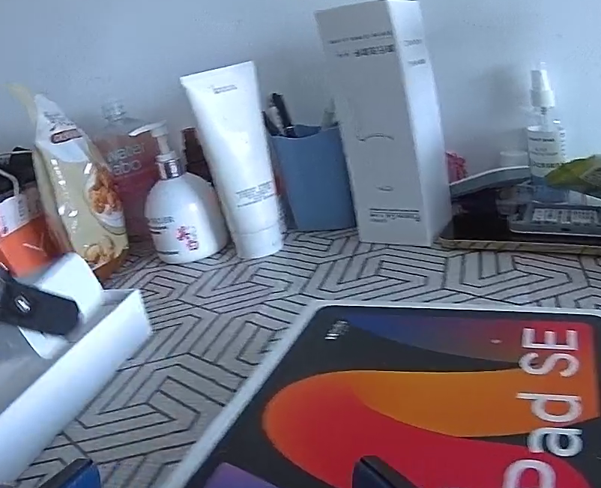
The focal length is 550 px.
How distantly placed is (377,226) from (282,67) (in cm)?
21.4

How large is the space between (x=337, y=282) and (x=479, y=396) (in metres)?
0.239

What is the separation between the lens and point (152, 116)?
2.160 feet

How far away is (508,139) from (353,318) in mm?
342

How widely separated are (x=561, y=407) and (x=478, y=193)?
1.121 ft

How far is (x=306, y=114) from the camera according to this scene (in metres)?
0.602

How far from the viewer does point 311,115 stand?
601 millimetres

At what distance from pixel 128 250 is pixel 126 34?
10.73 inches

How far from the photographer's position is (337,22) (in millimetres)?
449

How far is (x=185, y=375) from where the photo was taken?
0.353 meters

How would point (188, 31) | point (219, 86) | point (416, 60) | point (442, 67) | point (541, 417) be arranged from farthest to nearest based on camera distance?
point (188, 31)
point (442, 67)
point (219, 86)
point (416, 60)
point (541, 417)

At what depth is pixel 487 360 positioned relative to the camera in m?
0.239

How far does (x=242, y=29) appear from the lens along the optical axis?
0.590 meters

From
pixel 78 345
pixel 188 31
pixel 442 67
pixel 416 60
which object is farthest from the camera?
pixel 188 31

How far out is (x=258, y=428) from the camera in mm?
223

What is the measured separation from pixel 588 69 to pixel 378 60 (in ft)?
0.745

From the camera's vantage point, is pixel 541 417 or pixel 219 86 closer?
pixel 541 417

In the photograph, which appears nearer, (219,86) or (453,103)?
(219,86)

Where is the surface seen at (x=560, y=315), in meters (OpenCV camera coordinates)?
(0.133, 0.031, 0.262)

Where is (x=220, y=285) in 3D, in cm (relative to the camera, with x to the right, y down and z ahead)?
(-7.0, 3.7, 49.1)

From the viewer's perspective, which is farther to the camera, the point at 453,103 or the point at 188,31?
the point at 188,31

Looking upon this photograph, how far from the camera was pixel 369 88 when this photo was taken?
458 mm

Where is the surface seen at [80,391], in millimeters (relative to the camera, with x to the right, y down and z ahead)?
(-143, 94, 335)
